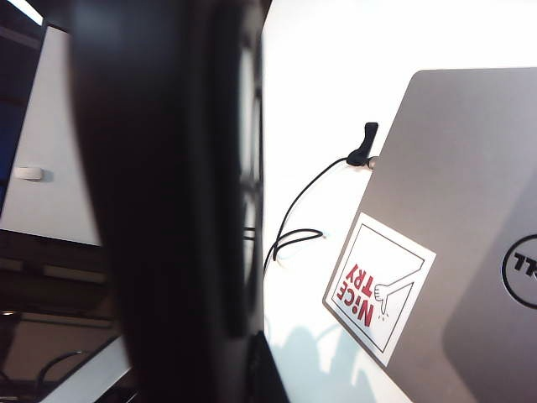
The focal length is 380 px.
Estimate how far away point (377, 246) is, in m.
0.318
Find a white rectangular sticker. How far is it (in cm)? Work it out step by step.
Location: (377, 280)
Edge pixels: (352, 335), (398, 232)
Size in the image = sqrt((398 - 352)^2 + (335 - 232)^2) = 113 px
Actual size ≈ 9.4 cm
Distance = focal length * actual size / size in the image = 380 * 9.4 / 113 = 31.6 cm
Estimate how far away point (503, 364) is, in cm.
21.0
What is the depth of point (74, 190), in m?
2.360
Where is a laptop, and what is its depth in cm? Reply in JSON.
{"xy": [431, 287], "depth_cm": 26.2}
